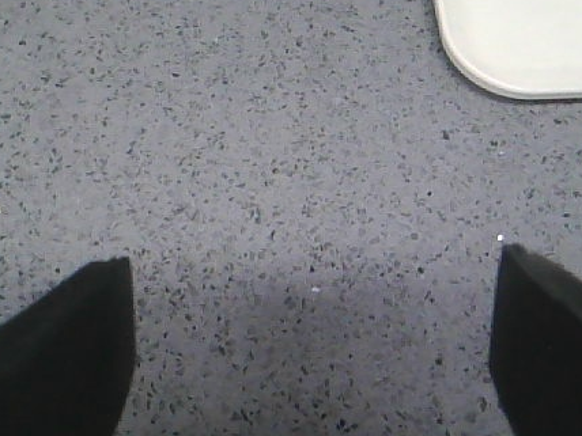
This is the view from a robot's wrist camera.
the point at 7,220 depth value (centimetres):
25
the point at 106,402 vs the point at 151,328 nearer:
point at 106,402
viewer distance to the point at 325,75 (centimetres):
28
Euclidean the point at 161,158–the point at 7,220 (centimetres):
6
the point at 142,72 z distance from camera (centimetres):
27
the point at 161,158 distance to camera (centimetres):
26
